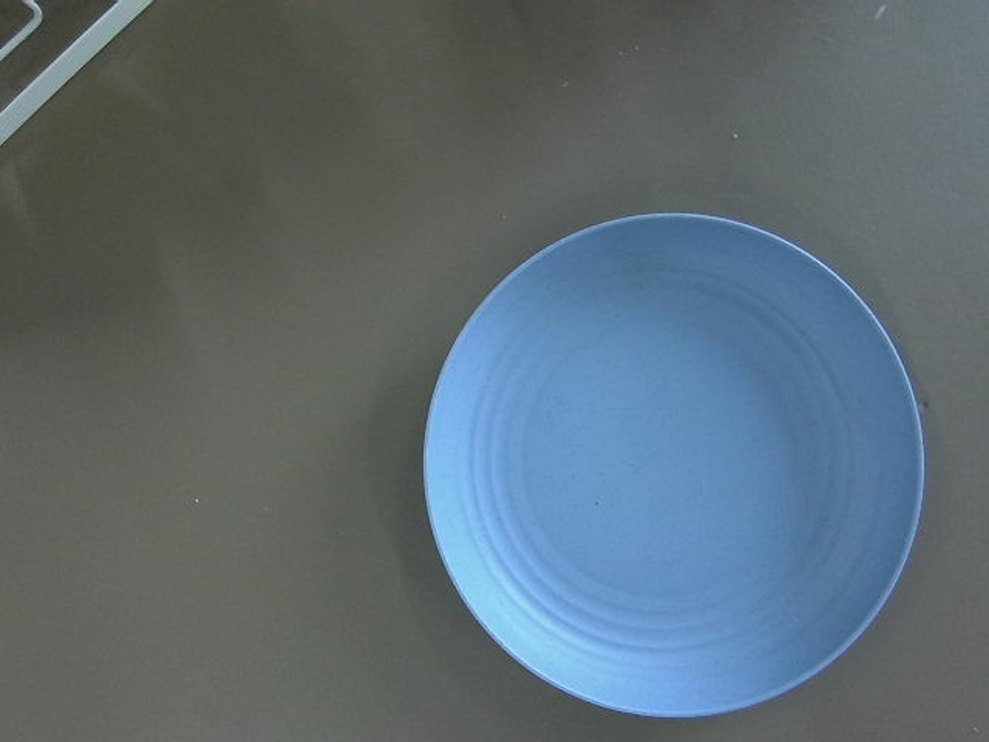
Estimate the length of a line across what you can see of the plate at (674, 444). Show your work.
True span: about 22.8 cm
Opposite edges: (425, 465), (921, 465)
Span in the image = 921 - 425 = 496 px
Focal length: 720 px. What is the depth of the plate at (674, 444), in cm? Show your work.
Depth = focal length * true span / span in the image = 720 * 22.8 / 496 = 33.1 cm
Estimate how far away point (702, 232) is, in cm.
33.0
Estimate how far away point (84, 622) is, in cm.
34.3
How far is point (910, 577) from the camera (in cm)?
34.7
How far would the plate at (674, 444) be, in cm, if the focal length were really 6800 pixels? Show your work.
Depth = focal length * true span / span in the image = 6800 * 22.8 / 496 = 312.6 cm
